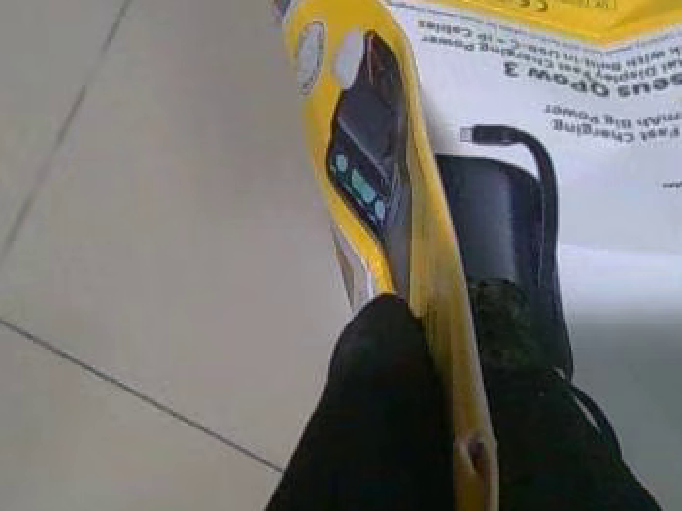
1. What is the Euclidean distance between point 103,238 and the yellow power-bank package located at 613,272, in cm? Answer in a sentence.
The distance of point 103,238 from the yellow power-bank package located at 613,272 is about 60.4 cm.
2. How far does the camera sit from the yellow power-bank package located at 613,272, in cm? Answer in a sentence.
From the lens, the yellow power-bank package located at 613,272 is about 13.1 cm away.
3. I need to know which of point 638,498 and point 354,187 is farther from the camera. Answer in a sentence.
From the camera's viewpoint, the farther of point 638,498 and point 354,187 is point 354,187.
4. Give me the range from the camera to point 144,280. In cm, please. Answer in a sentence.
The range from the camera to point 144,280 is 66.8 cm.
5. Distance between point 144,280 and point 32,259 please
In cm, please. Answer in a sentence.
The distance of point 144,280 from point 32,259 is about 10.9 cm.
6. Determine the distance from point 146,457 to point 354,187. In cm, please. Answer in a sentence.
The estimated distance from point 354,187 to point 146,457 is 57.7 cm.
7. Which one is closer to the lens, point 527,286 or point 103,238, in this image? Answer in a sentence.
From the camera's viewpoint, the closer of point 527,286 and point 103,238 is point 527,286.
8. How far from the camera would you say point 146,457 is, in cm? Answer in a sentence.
Seen from the camera, point 146,457 lies at a depth of 65.0 cm.
